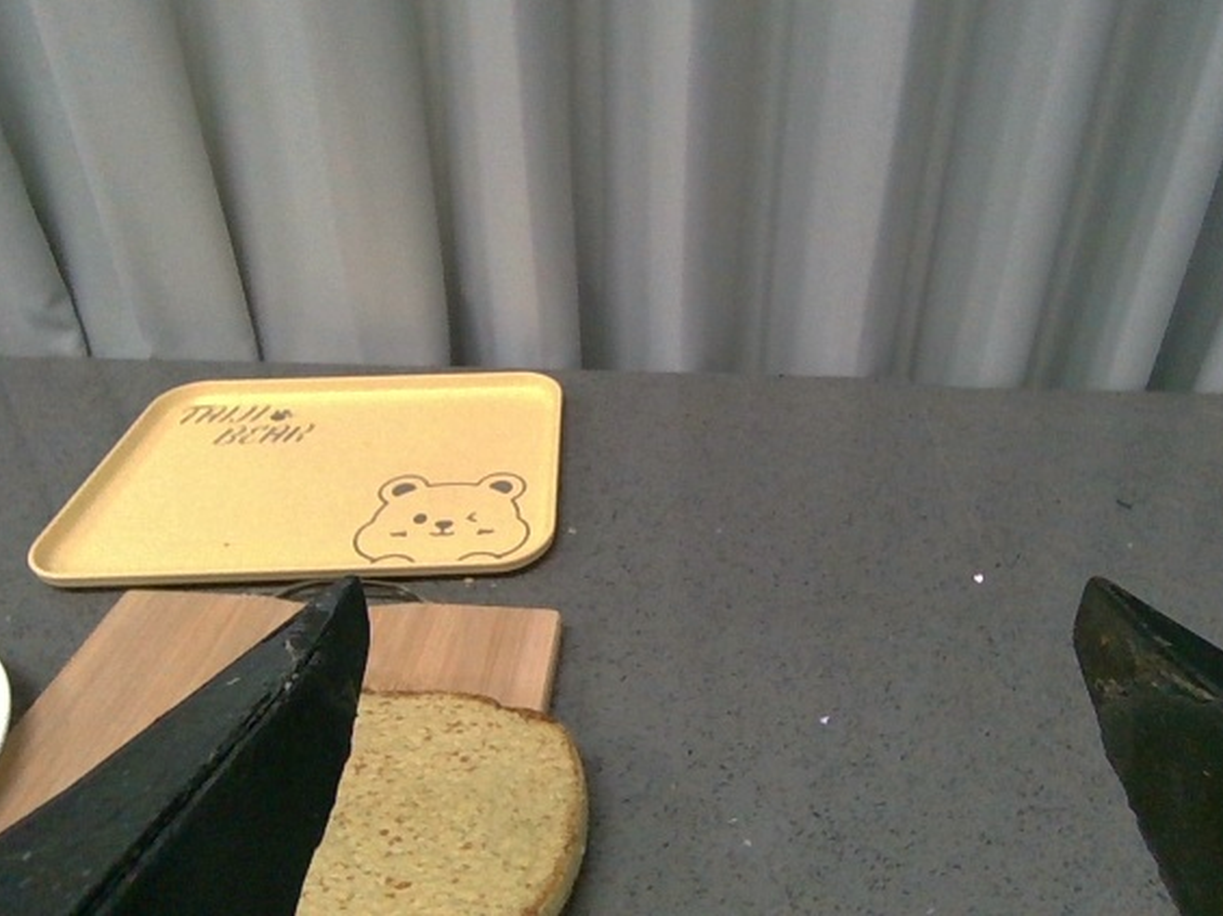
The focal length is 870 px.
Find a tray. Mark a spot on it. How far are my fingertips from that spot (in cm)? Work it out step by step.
Where the fingertips would meet: pixel (700, 600), depth ≈ 10.0 cm
Tray: pixel (384, 473), depth ≈ 59.3 cm
Forward = object depth − fingertip depth = 59.3 − 10.0 = 49.3 cm
Right of the fingertips ≈ -17.9 cm
Down from the fingertips ≈ 2.3 cm
Straight-line distance = √(forward² + right² + down²) = √(49.3² + (-17.9)² + 2.3²) = 52.5 cm
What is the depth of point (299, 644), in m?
0.084
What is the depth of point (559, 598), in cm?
48.8
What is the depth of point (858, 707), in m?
0.421
